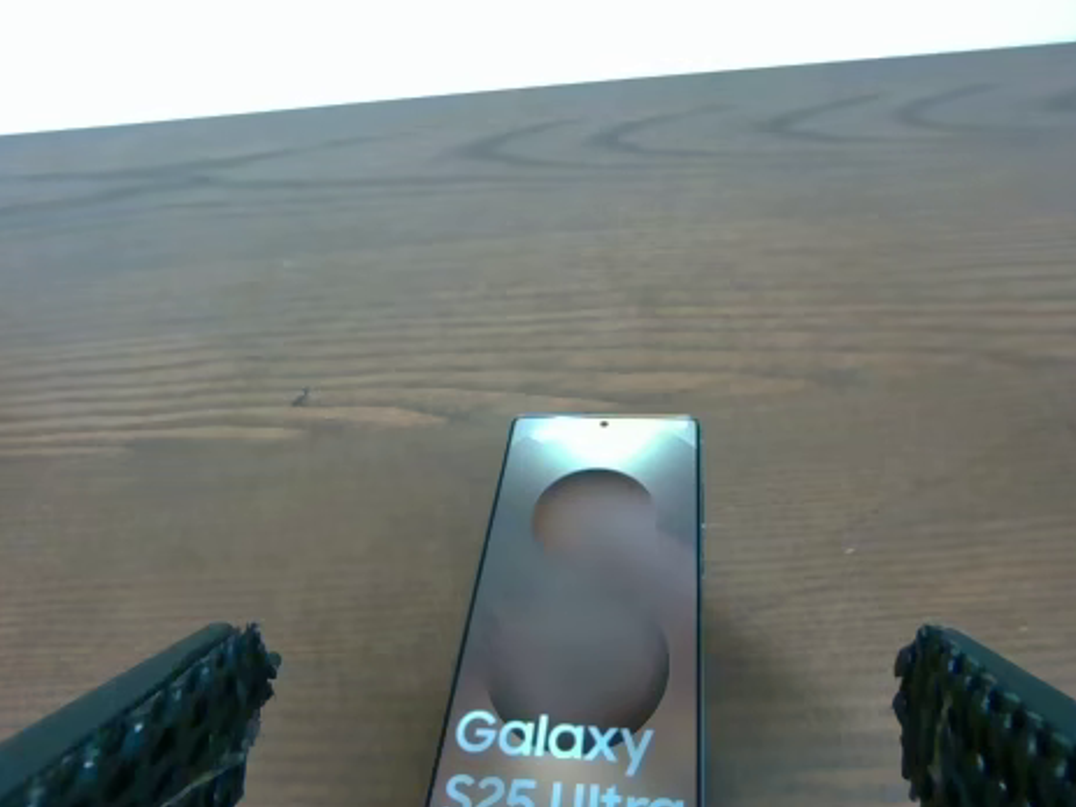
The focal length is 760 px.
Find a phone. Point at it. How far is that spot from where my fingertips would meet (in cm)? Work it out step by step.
Where the fingertips would meet: pixel (579, 670), depth ≈ 9.5 cm
Phone: pixel (572, 743), depth ≈ 21.5 cm
Ahead = object depth − fingertip depth = 21.5 − 9.5 = 12.0 cm
Right of the fingertips ≈ -0.3 cm
Down from the fingertips ≈ 6.3 cm
Distance = √(ahead² + right² + down²) = √(12.0² + (-0.3)² + 6.3²) = 13.6 cm
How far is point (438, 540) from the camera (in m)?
0.279
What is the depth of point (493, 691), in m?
0.228
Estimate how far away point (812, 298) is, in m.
0.369
